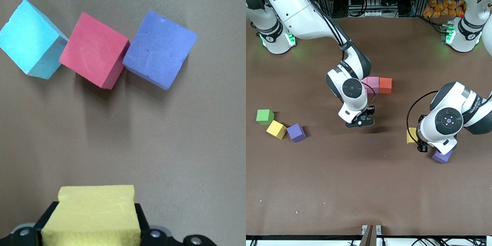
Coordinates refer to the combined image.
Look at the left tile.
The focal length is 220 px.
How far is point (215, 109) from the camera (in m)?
0.283
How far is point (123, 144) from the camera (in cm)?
31.3
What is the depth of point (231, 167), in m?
0.292
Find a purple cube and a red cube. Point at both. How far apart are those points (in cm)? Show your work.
Purple cube: at (160, 48), depth ≈ 22.9 cm
Red cube: at (94, 50), depth ≈ 24.0 cm
Offset across the image ≈ 7.0 cm
Depth offset = 24.0 - 22.9 = 1.1 cm
Total distance = sqrt(offset across the image^2 + depth offset^2) = sqrt(7.0^2 + 1.1^2) = 7.1 cm
